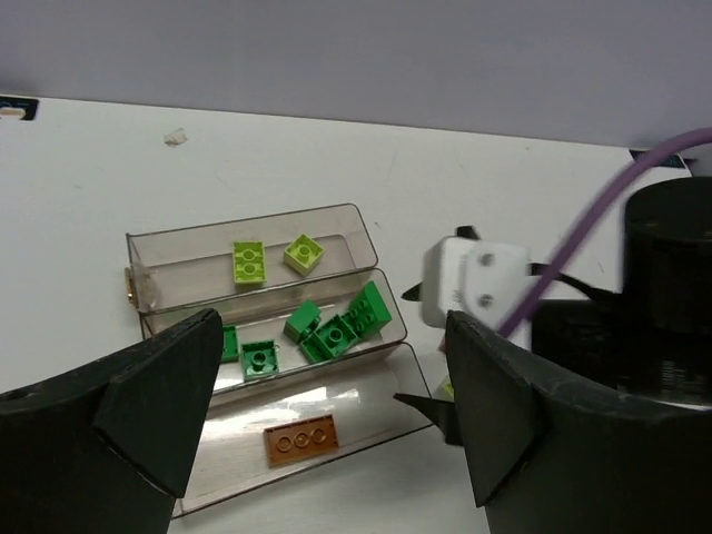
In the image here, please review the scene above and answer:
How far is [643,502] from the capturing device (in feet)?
0.176

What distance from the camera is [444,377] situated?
46.5 cm

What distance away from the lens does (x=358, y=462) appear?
1.336ft

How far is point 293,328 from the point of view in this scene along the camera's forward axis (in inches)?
16.62

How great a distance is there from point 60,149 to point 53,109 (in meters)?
0.062

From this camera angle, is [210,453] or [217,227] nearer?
[210,453]

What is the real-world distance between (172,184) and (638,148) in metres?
0.744

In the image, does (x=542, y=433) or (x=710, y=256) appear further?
(x=710, y=256)

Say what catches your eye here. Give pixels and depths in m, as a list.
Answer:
- flat orange plate (299, 439): 0.396 m
- matte white counter (333, 156): 0.572 m

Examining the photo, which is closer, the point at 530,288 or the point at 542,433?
the point at 542,433

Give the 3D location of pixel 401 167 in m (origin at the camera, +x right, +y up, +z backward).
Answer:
(0.072, 0.140, -0.589)

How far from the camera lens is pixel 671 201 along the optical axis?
196 mm

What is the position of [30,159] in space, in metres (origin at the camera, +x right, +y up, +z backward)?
(-0.347, 0.122, -0.472)

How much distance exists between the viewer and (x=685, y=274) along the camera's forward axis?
18.6cm

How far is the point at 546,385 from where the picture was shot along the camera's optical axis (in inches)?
3.21

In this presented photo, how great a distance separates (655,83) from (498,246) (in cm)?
60.5

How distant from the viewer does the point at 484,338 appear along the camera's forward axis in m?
0.112
